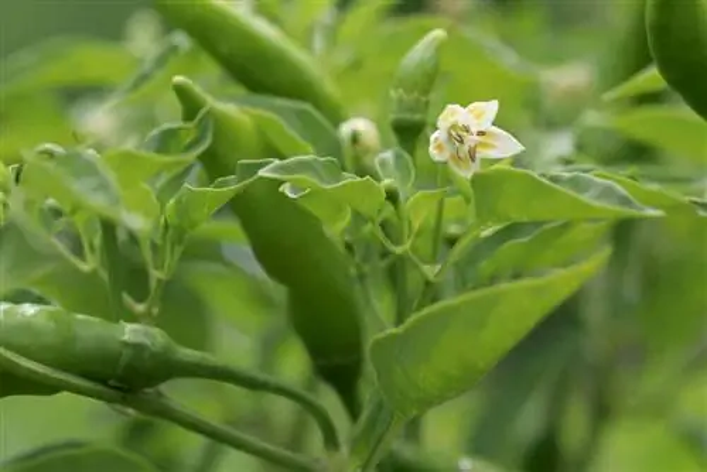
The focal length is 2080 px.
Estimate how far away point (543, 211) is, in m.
0.381
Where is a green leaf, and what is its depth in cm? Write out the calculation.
Pixel: (467, 338)
Edge pixels: (379, 386), (608, 253)
Size in pixels = √((608 - 379)² + (386 - 253)²) = 265 px
Actual size ≈ 4.8 cm
Distance = focal length × actual size / size in pixels = 2080 × 4.8 / 265 = 37.7 cm
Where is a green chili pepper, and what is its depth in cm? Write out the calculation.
Pixel: (289, 248)
Edge pixels: (184, 78), (357, 411)
Size in pixels = √((357 - 184)² + (411 - 78)²) = 375 px
Actual size ≈ 7.6 cm
Distance = focal length × actual size / size in pixels = 2080 × 7.6 / 375 = 42.2 cm
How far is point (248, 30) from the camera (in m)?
0.454
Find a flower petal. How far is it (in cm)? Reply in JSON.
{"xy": [498, 144], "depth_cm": 39.6}
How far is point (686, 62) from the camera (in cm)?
40.6
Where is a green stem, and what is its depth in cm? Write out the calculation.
Pixel: (259, 385)
Edge pixels: (180, 352), (335, 427)
Size in pixels = √((335 - 180)² + (427 - 352)²) = 172 px
Actual size ≈ 3.4 cm
Distance = focal length × actual size / size in pixels = 2080 × 3.4 / 172 = 41.1 cm
